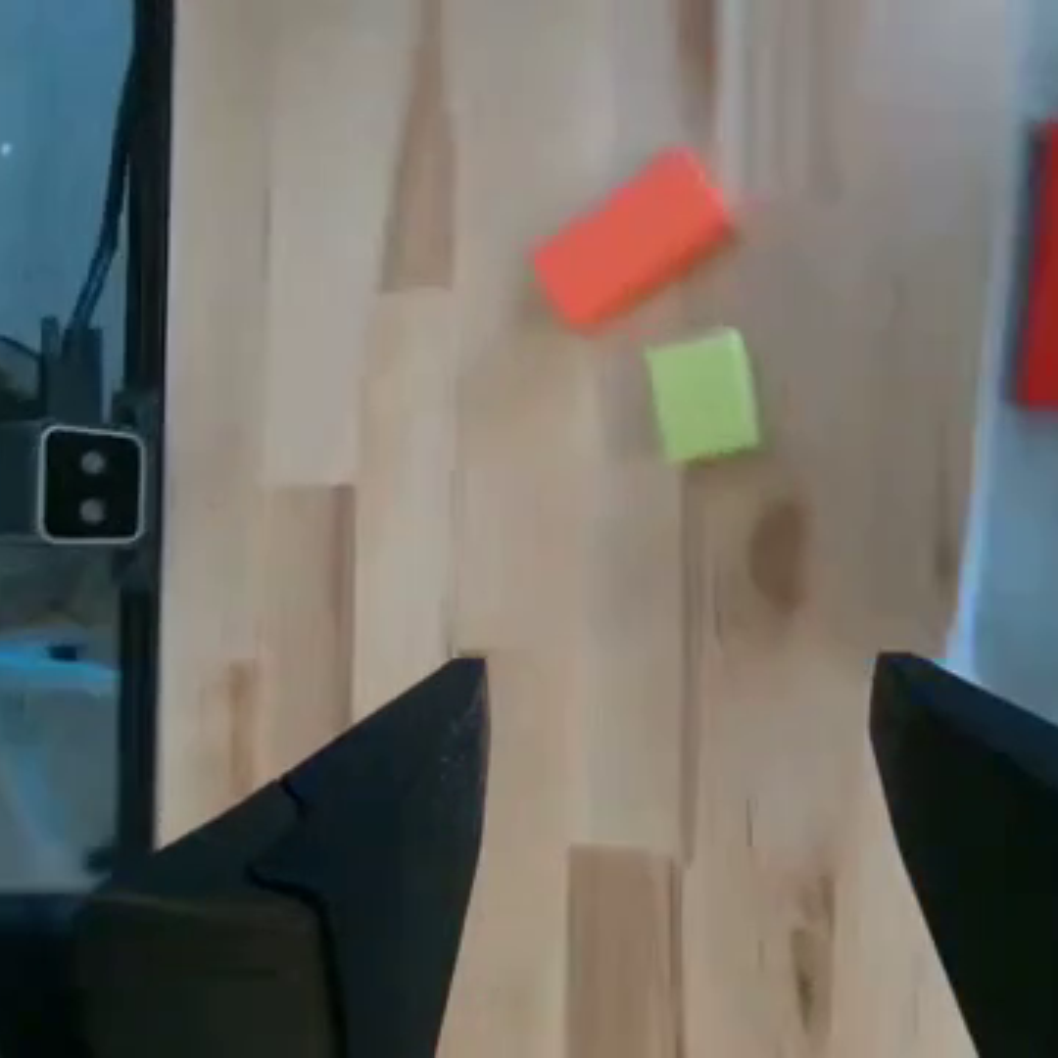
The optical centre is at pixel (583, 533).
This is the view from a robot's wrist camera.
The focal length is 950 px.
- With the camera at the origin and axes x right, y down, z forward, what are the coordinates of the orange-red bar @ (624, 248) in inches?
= 0.3, -3.5, 11.6
